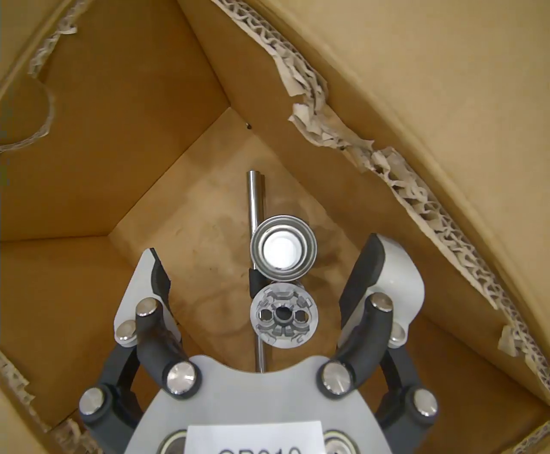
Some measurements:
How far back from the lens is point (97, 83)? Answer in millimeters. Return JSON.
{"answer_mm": 121}
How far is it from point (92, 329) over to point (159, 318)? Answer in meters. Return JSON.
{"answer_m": 0.139}
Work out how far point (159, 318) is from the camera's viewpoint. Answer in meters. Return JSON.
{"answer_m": 0.084}
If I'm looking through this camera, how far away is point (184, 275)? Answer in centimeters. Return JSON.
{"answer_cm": 24.9}
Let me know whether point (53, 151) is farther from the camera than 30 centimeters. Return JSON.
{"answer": false}
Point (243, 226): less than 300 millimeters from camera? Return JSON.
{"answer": true}
